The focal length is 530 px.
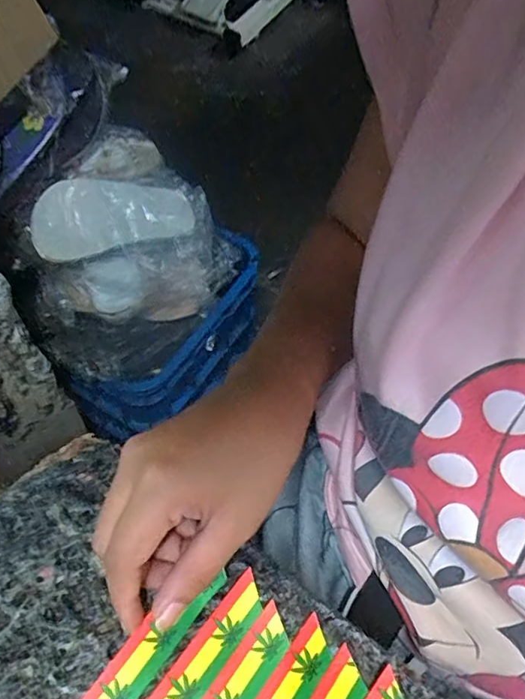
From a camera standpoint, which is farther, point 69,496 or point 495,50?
point 69,496

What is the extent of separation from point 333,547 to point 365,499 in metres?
0.09

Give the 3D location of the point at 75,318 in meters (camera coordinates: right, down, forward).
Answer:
(-0.246, -0.035, 0.694)

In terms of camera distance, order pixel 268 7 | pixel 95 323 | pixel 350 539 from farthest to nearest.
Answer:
pixel 268 7 → pixel 95 323 → pixel 350 539

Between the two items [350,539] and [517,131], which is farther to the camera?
[350,539]

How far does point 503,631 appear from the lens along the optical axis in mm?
272

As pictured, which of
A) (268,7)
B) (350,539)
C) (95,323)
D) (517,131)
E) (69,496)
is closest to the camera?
(517,131)

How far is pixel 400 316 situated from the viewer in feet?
0.79

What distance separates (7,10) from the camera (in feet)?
1.96

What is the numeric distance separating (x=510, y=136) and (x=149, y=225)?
599mm

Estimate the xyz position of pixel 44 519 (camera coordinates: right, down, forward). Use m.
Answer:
(-0.115, 0.090, 0.259)

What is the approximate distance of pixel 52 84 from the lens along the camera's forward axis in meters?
0.69

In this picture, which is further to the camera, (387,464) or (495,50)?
(387,464)

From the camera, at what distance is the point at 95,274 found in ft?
2.29

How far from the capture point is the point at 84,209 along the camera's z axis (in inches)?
27.16

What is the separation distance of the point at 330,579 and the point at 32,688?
0.24m

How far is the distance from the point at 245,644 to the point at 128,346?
0.61 m

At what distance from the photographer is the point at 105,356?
773 mm

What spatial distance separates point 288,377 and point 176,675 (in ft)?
0.49

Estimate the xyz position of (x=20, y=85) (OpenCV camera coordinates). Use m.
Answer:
(-0.277, -0.289, 0.646)

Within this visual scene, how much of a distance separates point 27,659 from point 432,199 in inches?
10.69

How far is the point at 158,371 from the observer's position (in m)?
0.81

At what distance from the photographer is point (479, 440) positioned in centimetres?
23.4
